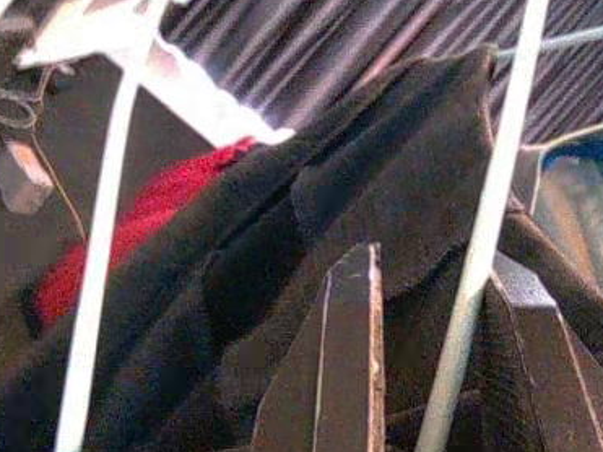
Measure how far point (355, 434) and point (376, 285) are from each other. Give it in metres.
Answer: Somewhere around 0.024 metres.
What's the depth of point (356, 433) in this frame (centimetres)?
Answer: Roughly 7.0 centimetres from the viewpoint.
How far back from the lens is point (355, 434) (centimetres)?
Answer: Its depth is about 6.9 centimetres.
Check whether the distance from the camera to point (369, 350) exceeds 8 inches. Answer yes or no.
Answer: No
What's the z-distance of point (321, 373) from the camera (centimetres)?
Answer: That's 7.7 centimetres.
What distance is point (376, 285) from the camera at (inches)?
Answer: It's roughly 3.5 inches from the lens.
